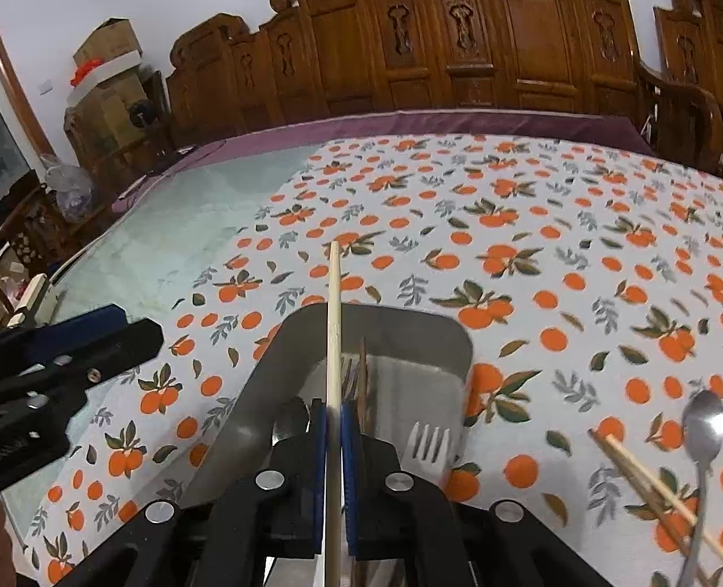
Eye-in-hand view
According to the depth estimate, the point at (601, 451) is 163 mm from the camera.
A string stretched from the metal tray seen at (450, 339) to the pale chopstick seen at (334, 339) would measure 90 mm.
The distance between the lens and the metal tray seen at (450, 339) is 204 mm.
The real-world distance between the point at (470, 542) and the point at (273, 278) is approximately 326 mm.
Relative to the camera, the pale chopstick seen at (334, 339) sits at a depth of 142 mm.
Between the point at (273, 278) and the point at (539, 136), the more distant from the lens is the point at (539, 136).
